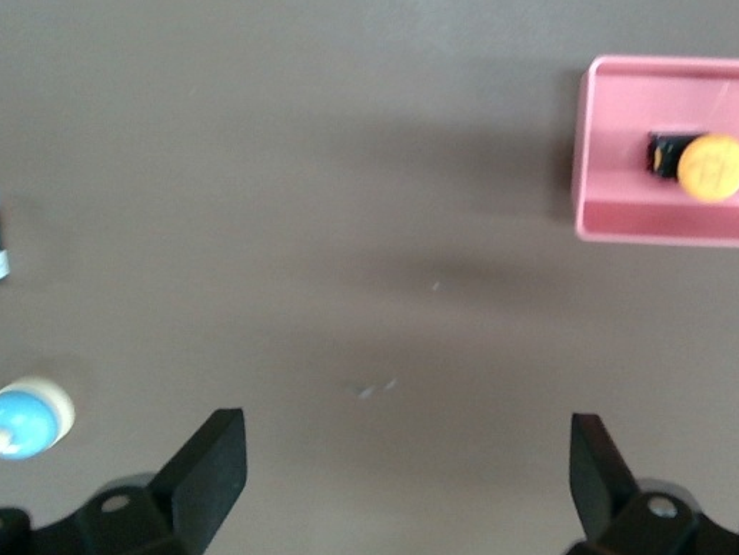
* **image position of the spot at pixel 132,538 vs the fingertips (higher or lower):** Lower.
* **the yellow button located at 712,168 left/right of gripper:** Right.
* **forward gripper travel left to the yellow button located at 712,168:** 16.0 cm.
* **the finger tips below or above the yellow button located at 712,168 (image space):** Below.
